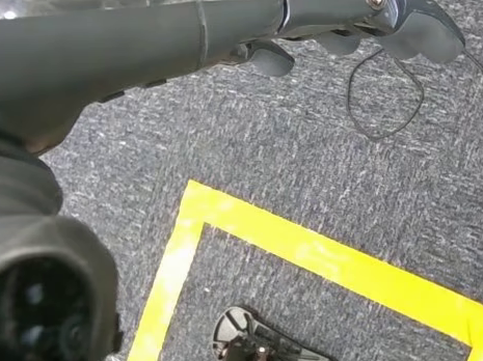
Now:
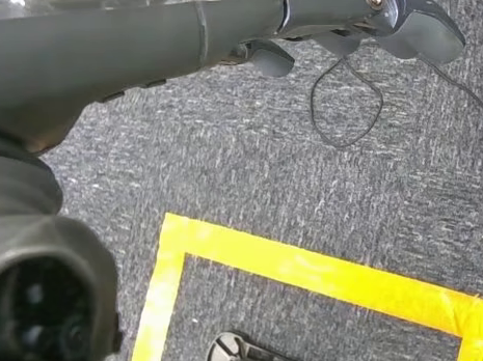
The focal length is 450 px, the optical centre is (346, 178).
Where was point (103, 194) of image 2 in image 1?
[129, 152]
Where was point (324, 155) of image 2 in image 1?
[355, 143]
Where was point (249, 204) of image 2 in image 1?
[273, 183]
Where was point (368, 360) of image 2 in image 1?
[374, 355]
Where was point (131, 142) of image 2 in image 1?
[162, 104]
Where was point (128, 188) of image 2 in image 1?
[154, 149]
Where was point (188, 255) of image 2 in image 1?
[207, 225]
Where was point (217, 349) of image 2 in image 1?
[226, 321]
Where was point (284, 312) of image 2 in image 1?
[295, 295]
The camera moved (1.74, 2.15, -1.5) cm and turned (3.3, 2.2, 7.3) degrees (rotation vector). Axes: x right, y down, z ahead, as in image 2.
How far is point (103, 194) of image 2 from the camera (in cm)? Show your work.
Same point in image 1: (129, 152)
Lens distortion: small
Without the rotation = (129, 152) rotated by (-3.3, -2.2, -7.3) degrees = (107, 207)
Shift in y = 207 − 194 = 13 px
Pixels from centre = 207 − 178 = 29 px
Depth = (focal length × move down − pixels from centre × move ahead) / shift = (450 × 2.15 − 29 × (-1.5)) / 13 = (967.5 − (-43.5)) / 13 = 1011 / 13 = 77.8 cm
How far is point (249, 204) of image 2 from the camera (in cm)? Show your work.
Same point in image 1: (273, 183)
Lens distortion: small
Without the rotation = (273, 183) rotated by (-3.3, -2.2, -7.3) degrees = (258, 219)
Shift in y = 219 − 204 = 15 px
Pixels from centre = 219 − 178 = 41 px
Depth = (focal length × move down − pixels from centre × move ahead) / shift = (450 × 2.15 − 41 × (-1.5)) / 15 = (967.5 − (-61.5)) / 15 = 1029 / 15 = 68.6 cm
